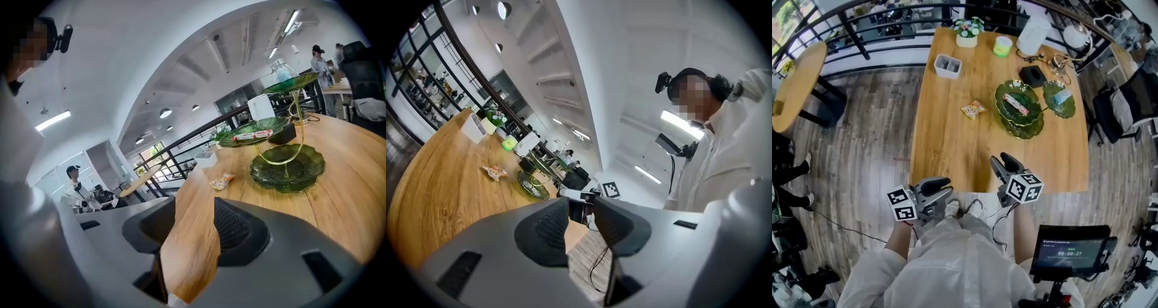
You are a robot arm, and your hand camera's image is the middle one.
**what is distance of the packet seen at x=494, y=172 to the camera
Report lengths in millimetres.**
294mm, roughly.

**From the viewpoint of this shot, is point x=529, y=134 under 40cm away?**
No

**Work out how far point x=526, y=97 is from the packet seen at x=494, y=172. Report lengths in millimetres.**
Straight line: 6337mm.

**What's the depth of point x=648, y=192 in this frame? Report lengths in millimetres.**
I'd say 3828mm.

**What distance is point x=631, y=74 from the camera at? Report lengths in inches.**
The camera is 66.8in from point x=631, y=74.

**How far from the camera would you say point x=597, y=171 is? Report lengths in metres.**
That's 5.063m.

